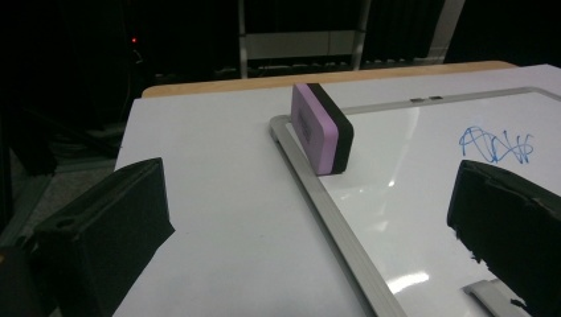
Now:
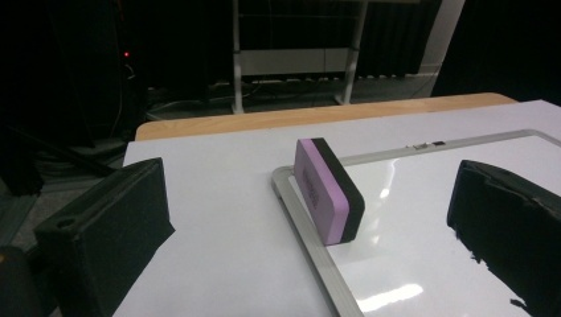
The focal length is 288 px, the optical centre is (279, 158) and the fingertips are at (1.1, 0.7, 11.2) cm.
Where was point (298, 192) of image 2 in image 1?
[294, 135]
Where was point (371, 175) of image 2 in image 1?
[367, 123]
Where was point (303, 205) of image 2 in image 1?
[298, 145]
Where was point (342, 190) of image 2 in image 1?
[332, 119]
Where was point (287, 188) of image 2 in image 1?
[284, 132]
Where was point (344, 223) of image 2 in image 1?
[334, 150]
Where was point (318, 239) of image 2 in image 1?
[310, 171]
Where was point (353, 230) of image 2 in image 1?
[344, 159]
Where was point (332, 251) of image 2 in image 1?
[324, 180]
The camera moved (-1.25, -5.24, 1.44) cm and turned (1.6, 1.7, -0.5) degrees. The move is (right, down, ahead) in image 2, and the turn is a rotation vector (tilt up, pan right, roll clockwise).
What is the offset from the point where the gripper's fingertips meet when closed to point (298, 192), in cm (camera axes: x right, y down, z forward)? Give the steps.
Match in image 1: (294, 135)
Lens distortion: small
Corrected for the turn = (294, 135) rotated by (-1.6, -1.7, 0.5) degrees = (286, 143)
Shift in y = 143 - 192 = -49 px
Pixels from centre = 143 - 158 = -15 px
Depth = (focal length · move down - pixels from centre · move ahead) / shift = (288 · (-5.24) - (-15) · 1.44) / (-49) = (-1509.12 - (-21.6)) / (-49) = -1487.52 / (-49) = 30.4 cm
Right of the camera = (x - centre x) · depth / focal length = (298 - 279) · 30.4 / 288 = 2.0 cm
Down from the camera = (y - centre y) · depth / focal length = (192 - 158) · 30.4 / 288 = 3.6 cm
From the fingertips = (right, down, depth) - fingertips = (2.0, 3.6, 30.4) - (1.1, 0.7, 11.2) = (0.9, 2.9, 19.2) cm
Between the fingers? no
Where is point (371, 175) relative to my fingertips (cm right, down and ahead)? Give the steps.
Match in image 1: (367, 123)
Lens distortion: small
Corrected for the turn = (367, 123) rotated by (-1.6, -1.7, 0.5) degrees = (358, 132)
Shift in y = 132 - 175 = -43 px
Pixels from centre = 132 - 158 = -26 px
Depth = (focal length · move down - pixels from centre · move ahead) / shift = (288 · (-5.24) - (-26) · 1.44) / (-43) = (-1509.12 - (-37.44)) / (-43) = -1471.68 / (-43) = 34.2 cm
Right of the camera = (x - centre x) · depth / focal length = (371 - 279) · 34.2 / 288 = 10.9 cm
Down from the camera = (y - centre y) · depth / focal length = (175 - 158) · 34.2 / 288 = 2.0 cm
From the fingertips = (right, down, depth) - fingertips = (10.9, 2.0, 34.2) - (1.1, 0.7, 11.2) = (9.8, 1.3, 23.0) cm
Between the fingers? no
